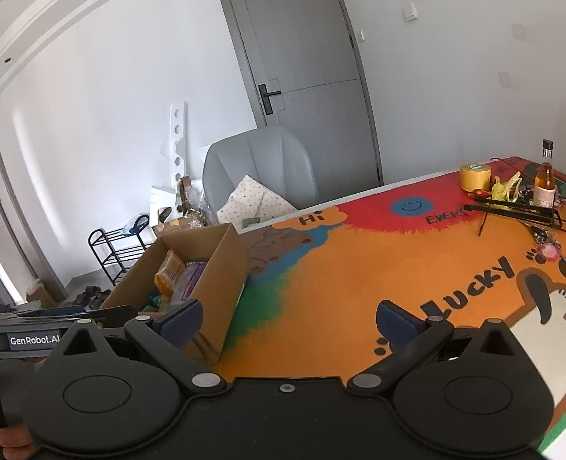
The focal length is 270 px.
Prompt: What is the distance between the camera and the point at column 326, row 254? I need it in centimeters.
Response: 47.2 centimeters.

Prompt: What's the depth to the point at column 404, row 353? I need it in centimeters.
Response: 6.6 centimeters.

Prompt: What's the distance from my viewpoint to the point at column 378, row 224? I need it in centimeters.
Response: 51.1 centimeters.

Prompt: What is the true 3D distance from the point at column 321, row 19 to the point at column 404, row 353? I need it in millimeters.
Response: 2204 millimeters.

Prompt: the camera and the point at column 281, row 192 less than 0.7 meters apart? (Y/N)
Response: N.

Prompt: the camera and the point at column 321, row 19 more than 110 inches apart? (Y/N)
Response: N.

